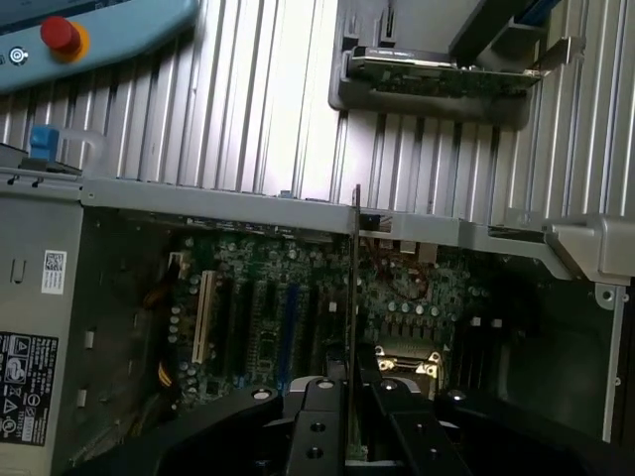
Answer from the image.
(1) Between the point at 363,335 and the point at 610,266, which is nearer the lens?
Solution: the point at 610,266
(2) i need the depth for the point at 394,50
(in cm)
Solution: roughly 32.0 centimetres
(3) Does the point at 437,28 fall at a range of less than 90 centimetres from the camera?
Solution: yes
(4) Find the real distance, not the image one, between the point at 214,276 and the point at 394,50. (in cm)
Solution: roughly 25.4 centimetres
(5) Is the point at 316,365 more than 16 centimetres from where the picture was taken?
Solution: yes
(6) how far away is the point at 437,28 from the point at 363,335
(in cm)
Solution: roughly 31.7 centimetres
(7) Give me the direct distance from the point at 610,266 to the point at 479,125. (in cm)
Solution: roughly 21.9 centimetres
